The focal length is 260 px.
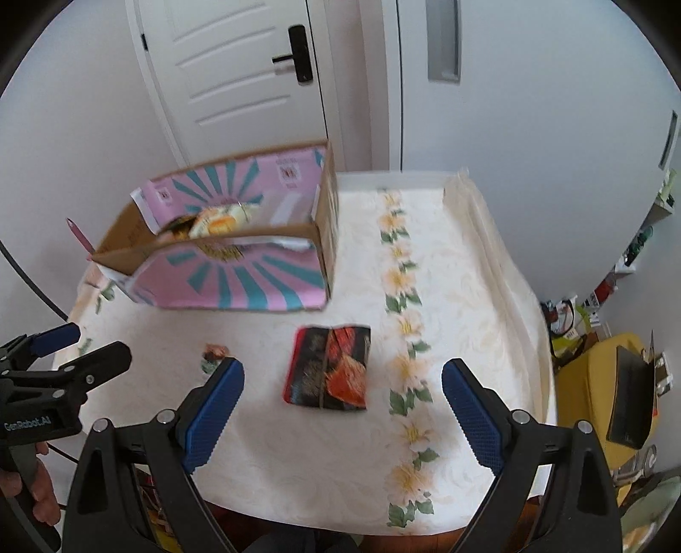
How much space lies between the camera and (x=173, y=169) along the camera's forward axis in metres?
1.05

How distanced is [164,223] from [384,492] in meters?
0.47

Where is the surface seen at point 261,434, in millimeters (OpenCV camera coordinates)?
(-68, 123, 192)

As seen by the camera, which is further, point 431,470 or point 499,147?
point 499,147

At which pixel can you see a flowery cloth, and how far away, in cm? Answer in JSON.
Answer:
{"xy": [447, 298], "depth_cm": 25.4}

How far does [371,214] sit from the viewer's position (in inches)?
13.54

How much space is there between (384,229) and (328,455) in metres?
0.26

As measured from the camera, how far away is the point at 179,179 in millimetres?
313

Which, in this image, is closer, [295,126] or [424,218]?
[424,218]

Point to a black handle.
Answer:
[298, 55]

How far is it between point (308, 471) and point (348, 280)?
0.636 feet

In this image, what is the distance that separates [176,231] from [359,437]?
34.4 centimetres

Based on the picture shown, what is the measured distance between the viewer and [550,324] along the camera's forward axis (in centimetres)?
62.4

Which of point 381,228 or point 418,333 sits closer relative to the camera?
point 418,333

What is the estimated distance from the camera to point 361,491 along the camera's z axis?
15.7cm

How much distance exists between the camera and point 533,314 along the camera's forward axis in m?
0.19

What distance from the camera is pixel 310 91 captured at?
2.770 ft

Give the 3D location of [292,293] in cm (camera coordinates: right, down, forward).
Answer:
(-4.7, 0.3, 25.1)

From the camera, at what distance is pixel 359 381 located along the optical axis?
8.00 inches

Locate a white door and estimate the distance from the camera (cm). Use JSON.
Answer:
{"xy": [238, 77], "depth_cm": 76.2}
